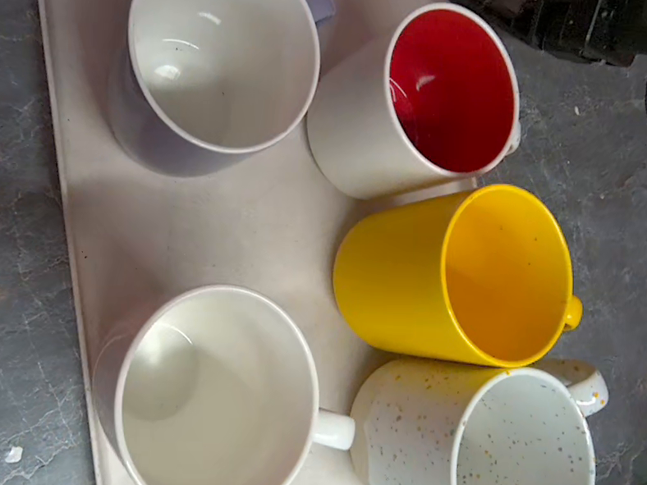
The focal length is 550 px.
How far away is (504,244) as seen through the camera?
32.3cm

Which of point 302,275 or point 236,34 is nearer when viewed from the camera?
point 236,34

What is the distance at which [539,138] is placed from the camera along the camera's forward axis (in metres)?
0.459

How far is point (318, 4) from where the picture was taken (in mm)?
272

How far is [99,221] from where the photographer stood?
276mm

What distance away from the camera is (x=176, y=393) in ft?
0.944

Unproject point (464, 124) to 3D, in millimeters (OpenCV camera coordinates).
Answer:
(75, -63, 344)

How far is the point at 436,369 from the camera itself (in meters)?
0.307

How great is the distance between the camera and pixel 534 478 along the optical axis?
12.87 inches

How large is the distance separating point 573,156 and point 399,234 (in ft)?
0.778

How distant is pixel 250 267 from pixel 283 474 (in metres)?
0.129

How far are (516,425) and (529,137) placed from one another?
0.680 feet

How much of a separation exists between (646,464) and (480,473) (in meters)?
0.204

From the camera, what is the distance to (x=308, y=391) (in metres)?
0.225

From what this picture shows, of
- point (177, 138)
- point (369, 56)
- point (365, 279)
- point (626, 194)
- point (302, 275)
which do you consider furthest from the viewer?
point (626, 194)

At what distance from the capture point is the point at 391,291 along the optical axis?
0.298m

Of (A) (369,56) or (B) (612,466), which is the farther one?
(B) (612,466)

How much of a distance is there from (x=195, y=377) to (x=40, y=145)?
14.2 cm

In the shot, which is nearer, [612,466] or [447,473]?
[447,473]

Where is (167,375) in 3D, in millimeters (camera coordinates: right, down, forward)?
(-85, 67, 285)

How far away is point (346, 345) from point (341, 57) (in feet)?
0.559

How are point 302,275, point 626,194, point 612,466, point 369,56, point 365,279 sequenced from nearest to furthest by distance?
point 369,56
point 365,279
point 302,275
point 612,466
point 626,194

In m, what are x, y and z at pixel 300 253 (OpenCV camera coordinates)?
(-0.017, 0.006, 0.340)
